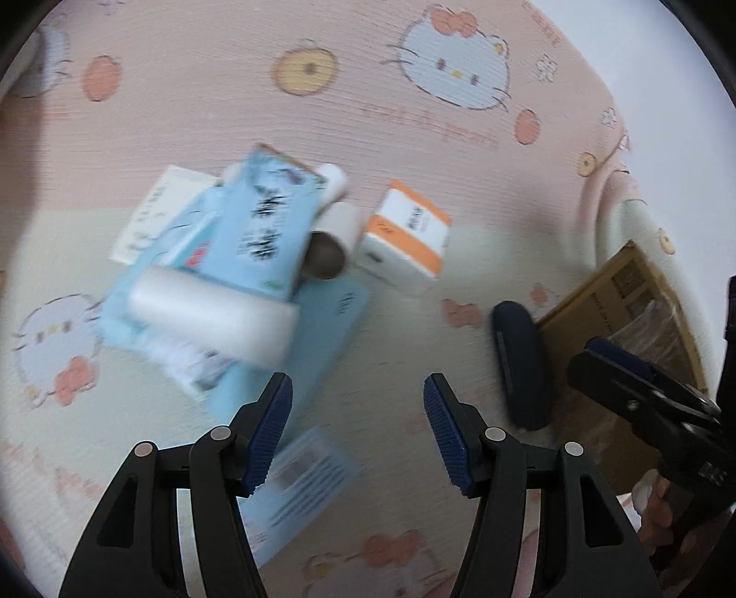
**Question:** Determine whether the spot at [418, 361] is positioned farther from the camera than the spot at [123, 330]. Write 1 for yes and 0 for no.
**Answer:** 1

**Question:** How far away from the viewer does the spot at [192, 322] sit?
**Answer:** 0.140 m, roughly.

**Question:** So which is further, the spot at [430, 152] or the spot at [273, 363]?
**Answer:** the spot at [430, 152]

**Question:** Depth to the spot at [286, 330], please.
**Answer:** About 0.164 m.

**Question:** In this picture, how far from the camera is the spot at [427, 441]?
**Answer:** Maybe 0.217 m.

